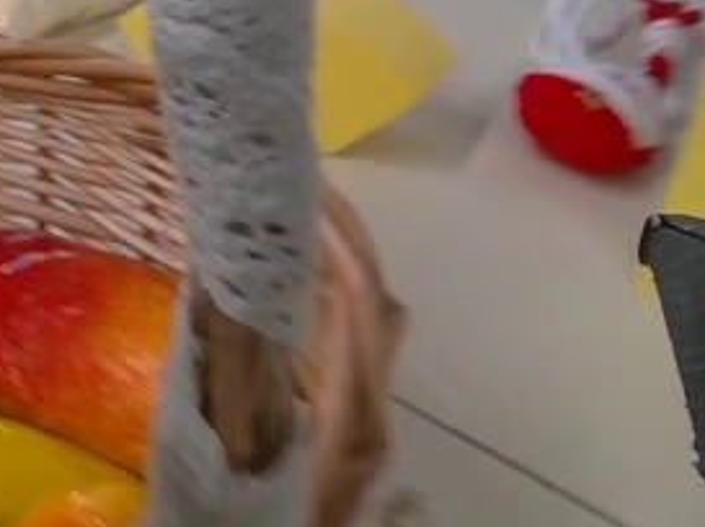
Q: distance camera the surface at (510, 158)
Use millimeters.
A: 429
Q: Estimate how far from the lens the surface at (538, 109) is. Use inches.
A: 16.7
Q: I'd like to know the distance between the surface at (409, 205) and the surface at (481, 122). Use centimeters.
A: 8.0
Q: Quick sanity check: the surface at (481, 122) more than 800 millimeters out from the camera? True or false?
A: false
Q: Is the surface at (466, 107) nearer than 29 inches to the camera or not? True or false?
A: true
